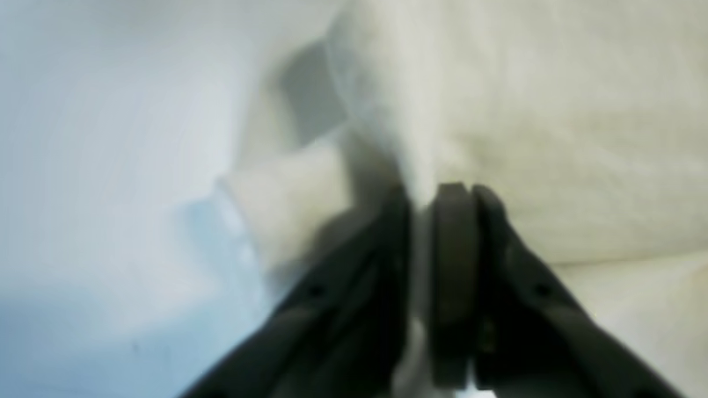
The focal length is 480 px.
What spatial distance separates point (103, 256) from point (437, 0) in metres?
0.12

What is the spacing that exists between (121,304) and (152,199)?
0.110 ft

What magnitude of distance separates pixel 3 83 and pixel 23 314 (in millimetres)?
68

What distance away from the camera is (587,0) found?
0.384ft

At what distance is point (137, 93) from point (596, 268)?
13.5cm

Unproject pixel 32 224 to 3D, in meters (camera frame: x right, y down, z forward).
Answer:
(-0.093, 0.008, 0.158)

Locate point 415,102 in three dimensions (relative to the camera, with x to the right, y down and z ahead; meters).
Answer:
(0.015, -0.023, 0.118)

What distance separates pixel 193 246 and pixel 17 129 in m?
0.06

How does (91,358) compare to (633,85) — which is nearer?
(633,85)

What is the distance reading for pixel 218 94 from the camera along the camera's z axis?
0.463 feet

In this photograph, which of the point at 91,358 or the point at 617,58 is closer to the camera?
the point at 617,58

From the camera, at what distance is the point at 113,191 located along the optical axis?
151 mm

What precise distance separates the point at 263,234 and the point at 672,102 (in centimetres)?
11.0

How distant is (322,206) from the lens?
125 millimetres

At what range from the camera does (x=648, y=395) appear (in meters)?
0.06

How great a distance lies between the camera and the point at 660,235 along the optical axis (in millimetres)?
115

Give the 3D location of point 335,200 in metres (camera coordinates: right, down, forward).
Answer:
(-0.004, 0.001, 0.125)

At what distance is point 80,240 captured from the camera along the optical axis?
155 millimetres

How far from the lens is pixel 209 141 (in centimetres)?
14.2

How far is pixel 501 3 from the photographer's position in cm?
12.0
